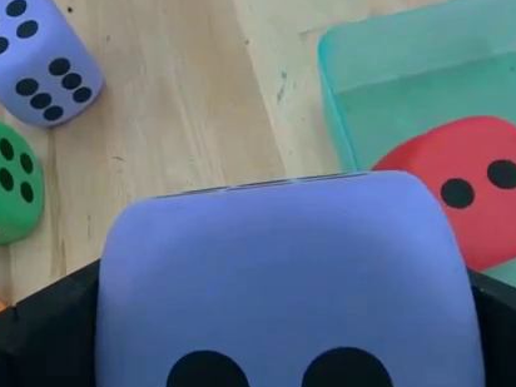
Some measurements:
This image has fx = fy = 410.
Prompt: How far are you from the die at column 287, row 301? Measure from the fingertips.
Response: 34mm.

